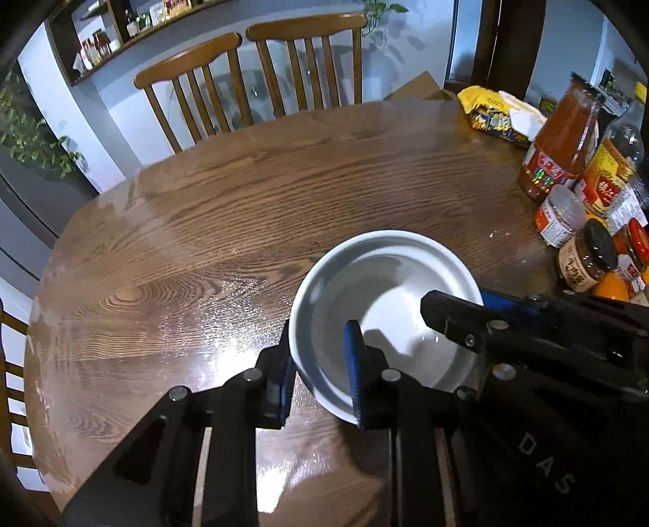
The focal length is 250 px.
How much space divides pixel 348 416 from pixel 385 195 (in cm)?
21.8

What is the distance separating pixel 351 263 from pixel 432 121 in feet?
1.127

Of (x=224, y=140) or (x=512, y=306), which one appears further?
(x=224, y=140)

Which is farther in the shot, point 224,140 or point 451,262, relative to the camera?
point 224,140

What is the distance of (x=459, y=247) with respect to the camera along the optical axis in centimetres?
21.4

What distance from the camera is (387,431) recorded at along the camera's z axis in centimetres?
14.9

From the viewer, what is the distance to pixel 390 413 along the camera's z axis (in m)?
0.063

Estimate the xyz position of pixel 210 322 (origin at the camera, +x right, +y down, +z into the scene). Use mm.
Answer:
(-103, 50, 201)

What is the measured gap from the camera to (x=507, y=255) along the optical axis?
20.5cm

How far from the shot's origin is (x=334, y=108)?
0.349m

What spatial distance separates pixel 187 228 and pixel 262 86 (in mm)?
972

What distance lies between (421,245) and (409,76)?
52.26 inches

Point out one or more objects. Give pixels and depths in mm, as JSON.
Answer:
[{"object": "yellow snack bag", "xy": [491, 113], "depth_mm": 265}, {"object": "small white deep bowl", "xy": [385, 300], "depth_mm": 123}, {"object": "round wooden table", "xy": [227, 211], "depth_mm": 260}]

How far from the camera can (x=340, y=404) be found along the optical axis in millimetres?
91

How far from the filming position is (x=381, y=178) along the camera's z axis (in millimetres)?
262

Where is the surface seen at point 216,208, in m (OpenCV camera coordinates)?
(-0.126, -0.066, 0.263)

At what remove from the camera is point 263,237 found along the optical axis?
0.780 ft

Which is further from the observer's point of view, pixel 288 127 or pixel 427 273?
pixel 288 127
